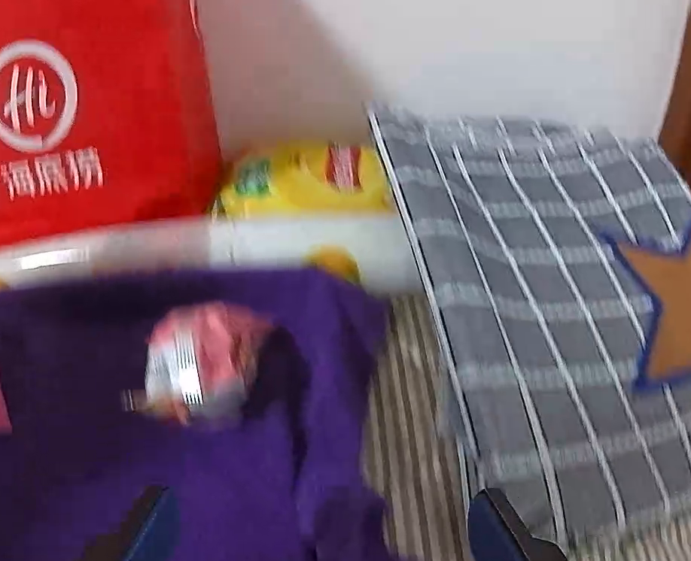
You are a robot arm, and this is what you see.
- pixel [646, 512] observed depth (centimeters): 17.8
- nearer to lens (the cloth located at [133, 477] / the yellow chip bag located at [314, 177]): cloth
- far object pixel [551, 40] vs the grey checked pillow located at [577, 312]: pixel [551, 40]
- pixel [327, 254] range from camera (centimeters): 28.9
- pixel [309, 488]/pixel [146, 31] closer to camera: pixel [309, 488]
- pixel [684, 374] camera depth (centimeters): 23.4
